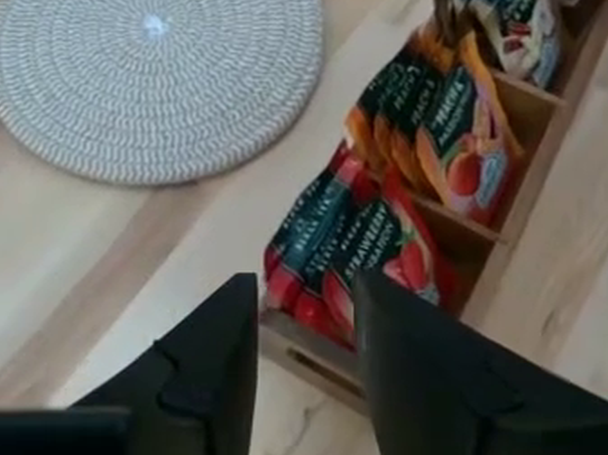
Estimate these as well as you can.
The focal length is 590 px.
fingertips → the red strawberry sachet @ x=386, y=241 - 12.5 cm
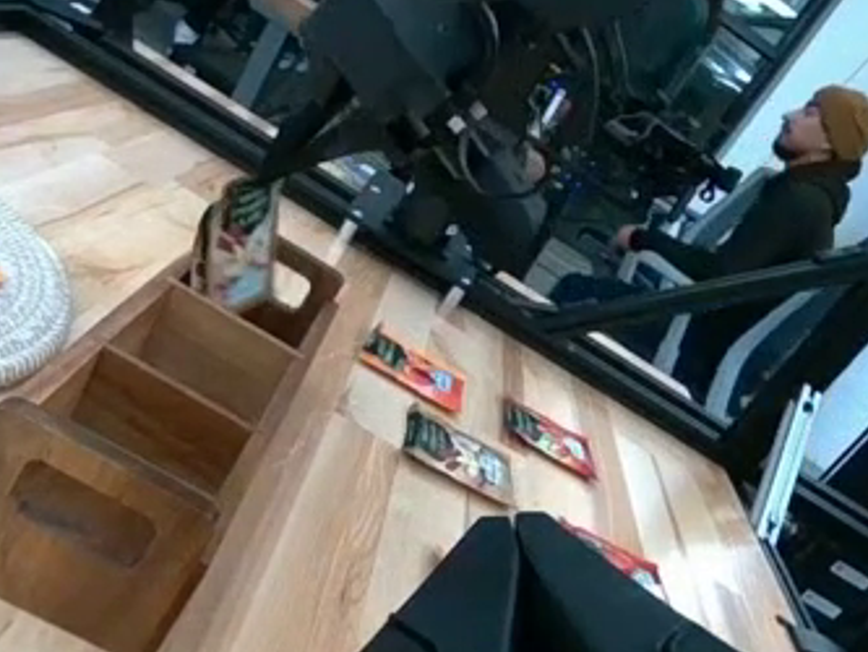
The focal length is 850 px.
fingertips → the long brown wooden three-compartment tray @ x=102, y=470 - 16.5 cm
